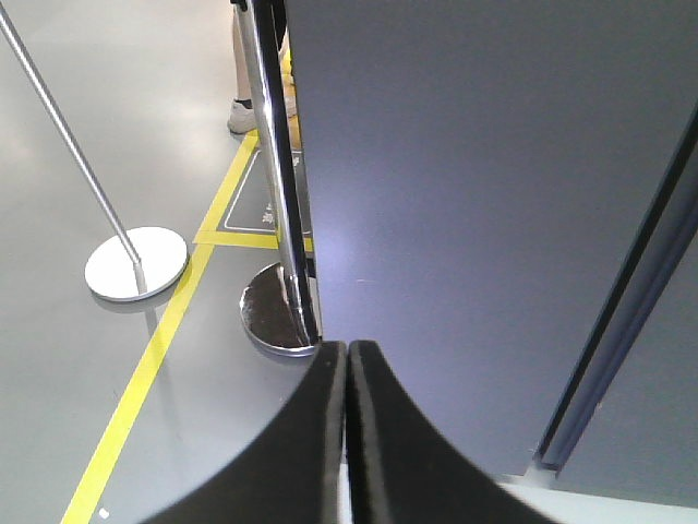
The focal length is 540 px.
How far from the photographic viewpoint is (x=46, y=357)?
1.342m

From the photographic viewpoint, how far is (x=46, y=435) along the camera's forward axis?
119.0 cm

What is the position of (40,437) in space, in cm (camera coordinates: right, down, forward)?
(-66.7, 42.4, 118.6)

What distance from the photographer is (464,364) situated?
2.635ft

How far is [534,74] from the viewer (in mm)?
484

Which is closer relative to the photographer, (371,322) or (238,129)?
(371,322)

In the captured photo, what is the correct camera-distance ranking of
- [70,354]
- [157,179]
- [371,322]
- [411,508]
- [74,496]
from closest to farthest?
[411,508] < [371,322] < [74,496] < [70,354] < [157,179]

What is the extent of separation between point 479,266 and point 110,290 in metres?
1.112

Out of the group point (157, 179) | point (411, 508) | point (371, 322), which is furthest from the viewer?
point (157, 179)

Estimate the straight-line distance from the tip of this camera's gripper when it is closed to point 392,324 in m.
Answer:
0.652

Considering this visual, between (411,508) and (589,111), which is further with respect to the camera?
(589,111)

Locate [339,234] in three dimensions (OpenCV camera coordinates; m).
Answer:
(-0.008, -0.012, 0.655)

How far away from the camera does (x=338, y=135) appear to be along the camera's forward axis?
55.8cm

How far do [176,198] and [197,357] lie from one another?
25.79 inches

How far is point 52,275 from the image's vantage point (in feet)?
5.076

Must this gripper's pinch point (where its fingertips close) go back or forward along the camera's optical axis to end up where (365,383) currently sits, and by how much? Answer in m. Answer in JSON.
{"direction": "back", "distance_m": 0.026}

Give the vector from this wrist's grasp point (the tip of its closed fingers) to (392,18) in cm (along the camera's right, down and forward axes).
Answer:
(4.0, -22.5, 34.6)

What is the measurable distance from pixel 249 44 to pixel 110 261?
0.890 metres

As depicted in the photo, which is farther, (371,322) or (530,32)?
(371,322)

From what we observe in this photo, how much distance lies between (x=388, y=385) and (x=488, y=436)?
932 mm

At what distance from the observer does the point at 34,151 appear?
6.637ft

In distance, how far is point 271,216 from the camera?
5.471 ft

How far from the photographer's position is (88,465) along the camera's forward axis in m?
1.132

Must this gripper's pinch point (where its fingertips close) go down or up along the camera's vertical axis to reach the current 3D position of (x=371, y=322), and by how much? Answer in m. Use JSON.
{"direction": "down", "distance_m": 0.083}

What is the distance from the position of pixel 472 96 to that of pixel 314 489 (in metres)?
0.489

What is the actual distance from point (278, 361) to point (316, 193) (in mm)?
762

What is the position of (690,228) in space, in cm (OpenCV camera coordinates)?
(36.8, -1.6, 57.7)
